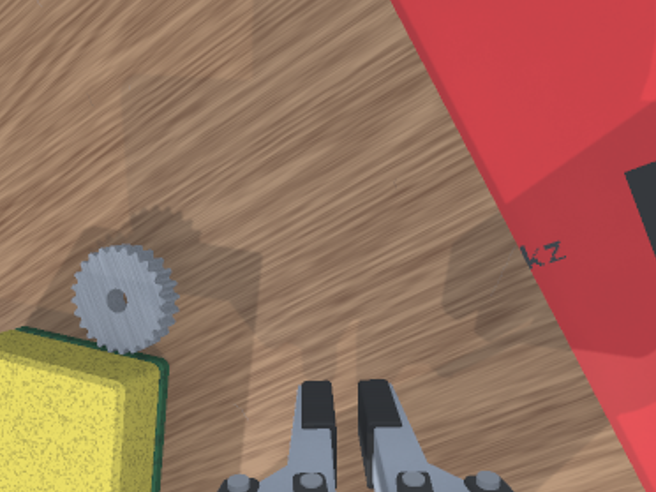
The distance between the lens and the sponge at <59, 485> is 7.3 inches.
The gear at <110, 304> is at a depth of 7.9 inches.
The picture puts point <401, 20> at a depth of 7.0 inches.
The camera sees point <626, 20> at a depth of 6.4 inches.
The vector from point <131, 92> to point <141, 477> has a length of 5.5 inches.
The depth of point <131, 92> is 7.9 inches.
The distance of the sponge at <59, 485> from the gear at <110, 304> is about 2.6 inches.
